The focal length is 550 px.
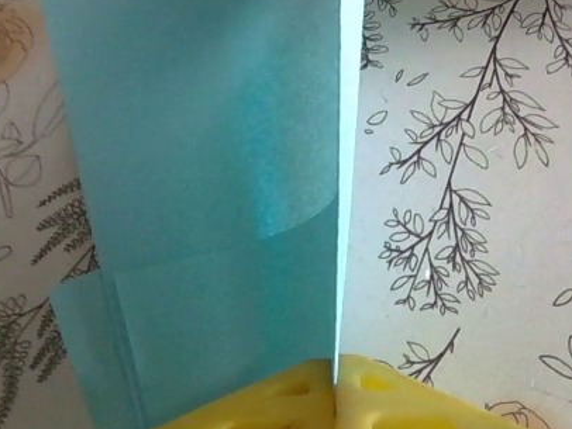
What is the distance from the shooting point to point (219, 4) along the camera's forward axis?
0.140m

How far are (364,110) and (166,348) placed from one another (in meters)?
0.068

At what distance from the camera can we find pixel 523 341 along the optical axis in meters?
0.104

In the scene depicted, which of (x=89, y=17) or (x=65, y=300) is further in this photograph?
(x=89, y=17)

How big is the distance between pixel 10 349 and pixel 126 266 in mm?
29

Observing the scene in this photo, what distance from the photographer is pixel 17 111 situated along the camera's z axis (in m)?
0.143

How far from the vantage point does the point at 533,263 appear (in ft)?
0.358

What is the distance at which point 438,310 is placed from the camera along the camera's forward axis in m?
0.109

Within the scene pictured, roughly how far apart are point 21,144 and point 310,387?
9.9 cm

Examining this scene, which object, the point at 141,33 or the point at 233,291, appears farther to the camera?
the point at 141,33

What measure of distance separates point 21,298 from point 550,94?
0.417 feet

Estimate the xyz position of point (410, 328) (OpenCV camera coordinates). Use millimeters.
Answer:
(25, 23, 109)

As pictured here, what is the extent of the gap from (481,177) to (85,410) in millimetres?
95

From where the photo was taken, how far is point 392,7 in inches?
5.38

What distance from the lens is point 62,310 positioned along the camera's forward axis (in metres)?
0.122

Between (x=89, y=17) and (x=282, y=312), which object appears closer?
(x=282, y=312)

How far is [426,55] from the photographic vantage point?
0.427 ft

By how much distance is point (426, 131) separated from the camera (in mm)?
123

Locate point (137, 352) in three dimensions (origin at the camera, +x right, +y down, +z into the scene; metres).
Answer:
(-0.030, 0.028, 0.116)

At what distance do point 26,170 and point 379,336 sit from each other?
0.092 metres

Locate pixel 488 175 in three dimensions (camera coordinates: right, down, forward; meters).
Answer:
(0.044, -0.009, 0.117)
